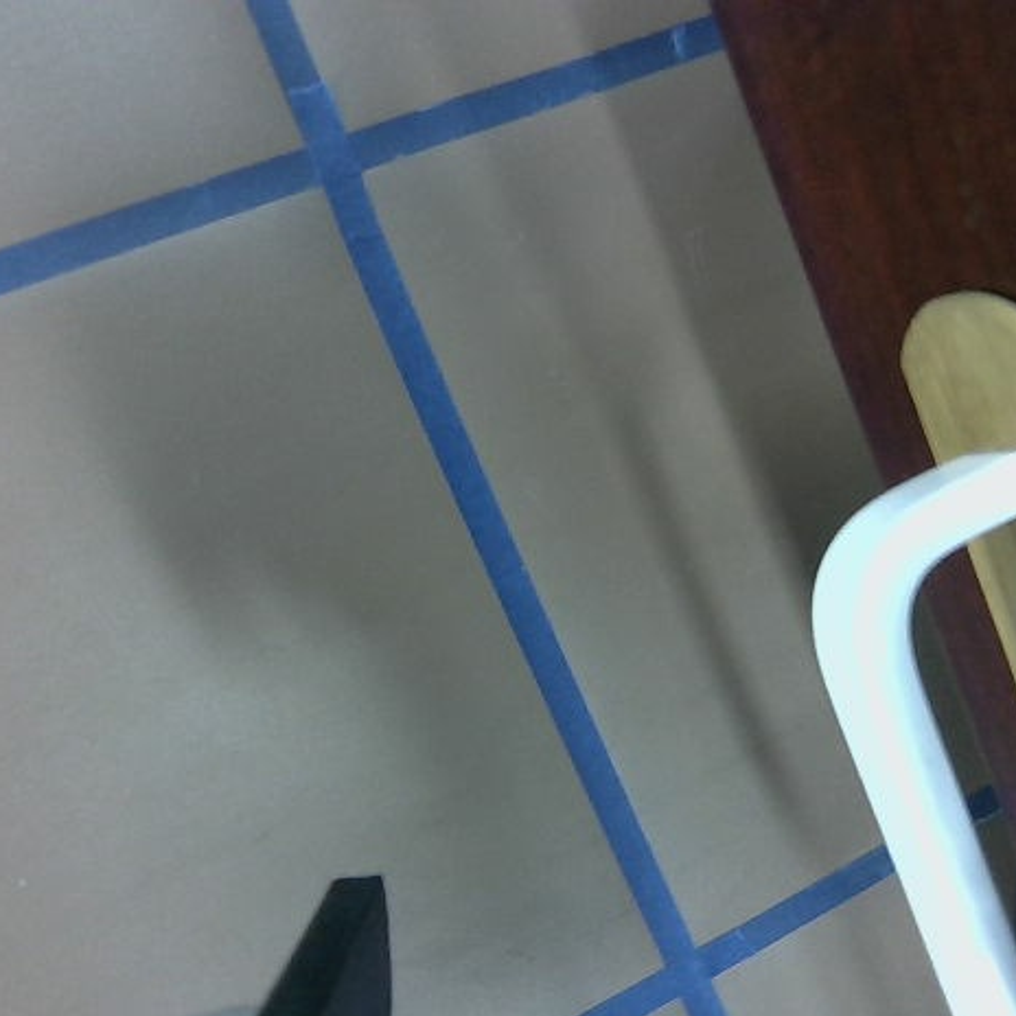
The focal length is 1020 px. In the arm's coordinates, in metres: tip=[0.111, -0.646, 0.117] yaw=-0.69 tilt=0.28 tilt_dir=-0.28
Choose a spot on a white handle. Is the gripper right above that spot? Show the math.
White handle: at (876, 563)
Where the gripper would land: (550, 742)
Gap right in the image ≈ 0.016 m
Gap up in the image ≈ 0.052 m
Image right, in the arm's axes = (cos(yaw), sin(yaw)) = (cos(-0.69), sin(-0.69)) = (0.771, -0.637)
Image up, in the arm's axes = (-sin(yaw), cos(yaw)) = (0.637, 0.771)
Move = gap right × image right + gap up × image up = 0.016 × (0.771, -0.637) + 0.052 × (0.637, 0.771) = (0.045, 0.030) m
New position = tip + move = (0.111, -0.646) + (0.045, 0.030) = (0.156, -0.616) m
Length of the move = √(0.045² + 0.030²) = 0.054 m
Lined up (within 0.02 m)? 0.054 ≥ 0.02, so no
